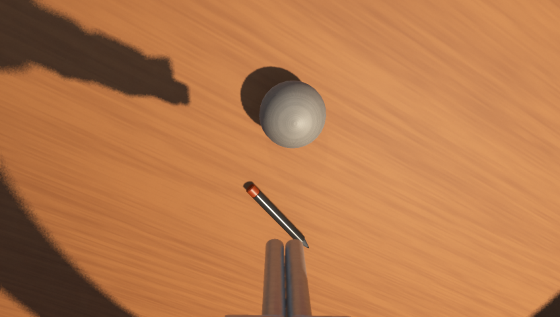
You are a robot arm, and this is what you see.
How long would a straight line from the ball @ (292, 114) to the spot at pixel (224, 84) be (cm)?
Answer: That's roughly 8.2 cm.
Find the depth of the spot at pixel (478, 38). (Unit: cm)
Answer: Its depth is about 25.0 cm.
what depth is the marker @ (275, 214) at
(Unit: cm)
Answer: Depth: 29.8 cm.
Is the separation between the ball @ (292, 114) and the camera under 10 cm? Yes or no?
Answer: no
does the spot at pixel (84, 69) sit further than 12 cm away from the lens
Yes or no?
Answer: yes
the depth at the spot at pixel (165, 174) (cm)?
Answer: Close to 28.7 cm.
